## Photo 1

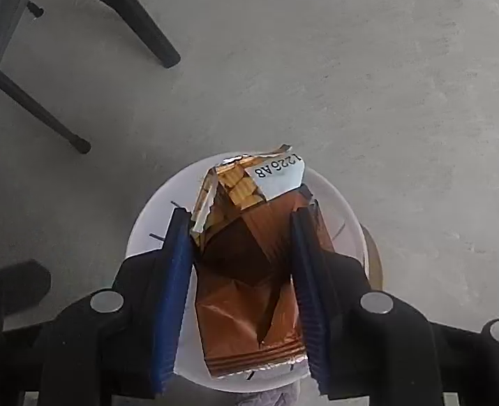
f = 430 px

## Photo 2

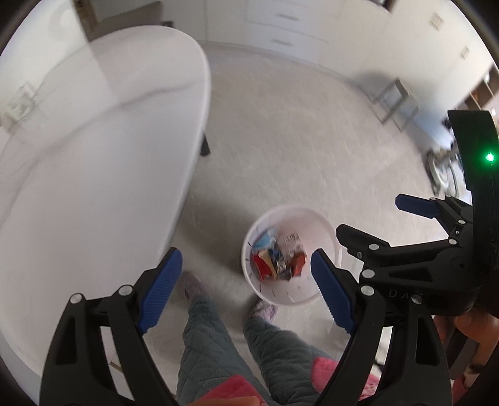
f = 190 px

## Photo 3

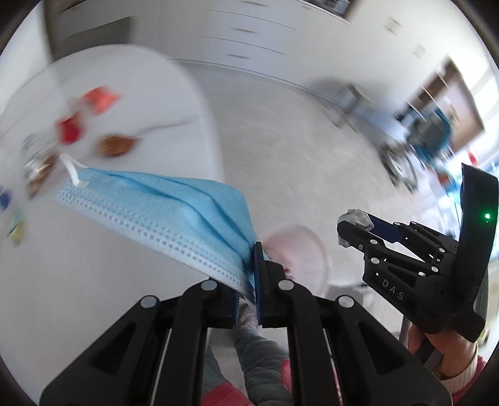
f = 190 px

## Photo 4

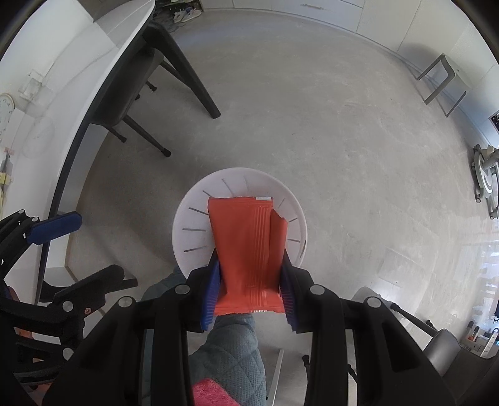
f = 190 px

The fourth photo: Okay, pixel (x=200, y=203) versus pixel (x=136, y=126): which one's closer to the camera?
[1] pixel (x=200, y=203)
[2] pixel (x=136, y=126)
[1]
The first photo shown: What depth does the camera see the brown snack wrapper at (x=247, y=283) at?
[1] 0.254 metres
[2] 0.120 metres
[2]
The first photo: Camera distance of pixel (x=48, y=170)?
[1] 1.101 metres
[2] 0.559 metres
[1]
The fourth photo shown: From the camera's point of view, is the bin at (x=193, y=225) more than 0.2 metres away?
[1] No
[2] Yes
[2]
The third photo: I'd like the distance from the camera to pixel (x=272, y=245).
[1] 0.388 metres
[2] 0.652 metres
[2]
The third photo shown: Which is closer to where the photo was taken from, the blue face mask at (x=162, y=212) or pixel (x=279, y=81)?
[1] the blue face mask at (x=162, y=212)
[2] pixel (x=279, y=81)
[1]
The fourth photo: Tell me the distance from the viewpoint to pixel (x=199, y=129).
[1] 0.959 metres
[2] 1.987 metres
[1]
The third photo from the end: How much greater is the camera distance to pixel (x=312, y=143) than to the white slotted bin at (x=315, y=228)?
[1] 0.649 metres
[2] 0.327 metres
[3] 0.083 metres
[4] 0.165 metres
[1]
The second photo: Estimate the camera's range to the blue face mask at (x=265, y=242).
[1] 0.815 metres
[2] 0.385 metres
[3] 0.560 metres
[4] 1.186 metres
[3]
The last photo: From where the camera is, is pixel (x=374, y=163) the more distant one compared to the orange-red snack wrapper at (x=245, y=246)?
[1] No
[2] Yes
[2]
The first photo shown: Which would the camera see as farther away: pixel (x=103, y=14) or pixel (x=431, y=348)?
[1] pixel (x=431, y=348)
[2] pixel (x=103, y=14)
[2]
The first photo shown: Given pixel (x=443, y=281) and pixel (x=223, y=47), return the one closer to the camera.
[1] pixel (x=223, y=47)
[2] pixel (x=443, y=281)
[2]
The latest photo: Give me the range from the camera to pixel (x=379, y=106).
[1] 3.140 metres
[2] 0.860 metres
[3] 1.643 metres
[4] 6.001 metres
[2]
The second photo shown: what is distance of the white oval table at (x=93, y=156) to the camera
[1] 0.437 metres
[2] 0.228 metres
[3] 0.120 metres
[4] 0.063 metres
[2]
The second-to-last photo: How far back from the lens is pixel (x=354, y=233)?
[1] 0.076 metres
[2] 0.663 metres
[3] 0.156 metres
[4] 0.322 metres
[3]
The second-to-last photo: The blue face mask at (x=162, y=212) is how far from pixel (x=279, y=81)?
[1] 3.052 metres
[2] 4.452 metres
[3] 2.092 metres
[3]
